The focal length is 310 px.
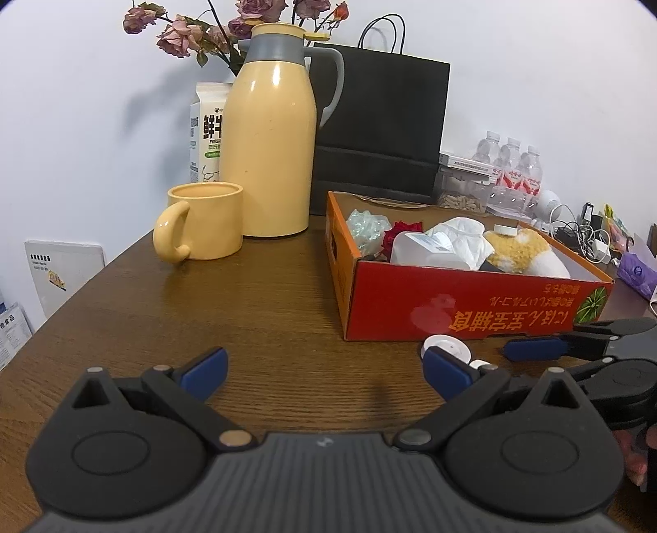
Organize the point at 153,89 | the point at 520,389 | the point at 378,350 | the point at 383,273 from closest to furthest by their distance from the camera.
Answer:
the point at 520,389 → the point at 383,273 → the point at 378,350 → the point at 153,89

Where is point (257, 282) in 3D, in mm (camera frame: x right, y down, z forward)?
(-71, 10, 314)

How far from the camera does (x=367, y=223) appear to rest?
37.2 cm

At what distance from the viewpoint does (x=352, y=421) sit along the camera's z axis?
17.1 cm

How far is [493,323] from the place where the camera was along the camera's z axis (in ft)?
0.797

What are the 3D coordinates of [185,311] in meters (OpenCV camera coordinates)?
(-0.126, 0.034, 0.255)

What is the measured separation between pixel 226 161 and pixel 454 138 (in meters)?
0.509

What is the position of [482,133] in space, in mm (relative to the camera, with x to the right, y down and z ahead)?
(369, -329, 598)

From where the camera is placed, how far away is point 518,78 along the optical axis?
52.5cm

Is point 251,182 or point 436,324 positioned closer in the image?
point 436,324

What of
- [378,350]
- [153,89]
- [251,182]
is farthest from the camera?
[153,89]

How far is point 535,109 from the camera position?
55.6 centimetres

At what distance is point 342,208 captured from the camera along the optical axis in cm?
41.7

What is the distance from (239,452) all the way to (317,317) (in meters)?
0.214

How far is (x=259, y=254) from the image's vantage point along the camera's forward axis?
378mm

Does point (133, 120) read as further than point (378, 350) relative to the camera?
Yes

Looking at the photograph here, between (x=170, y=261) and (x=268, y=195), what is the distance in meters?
0.161

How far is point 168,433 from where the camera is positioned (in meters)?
0.055

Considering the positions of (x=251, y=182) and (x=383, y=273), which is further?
(x=251, y=182)

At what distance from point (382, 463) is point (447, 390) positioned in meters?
0.072

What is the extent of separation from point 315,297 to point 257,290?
0.059 m

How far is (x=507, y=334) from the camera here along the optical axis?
255mm

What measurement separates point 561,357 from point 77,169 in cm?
106.6
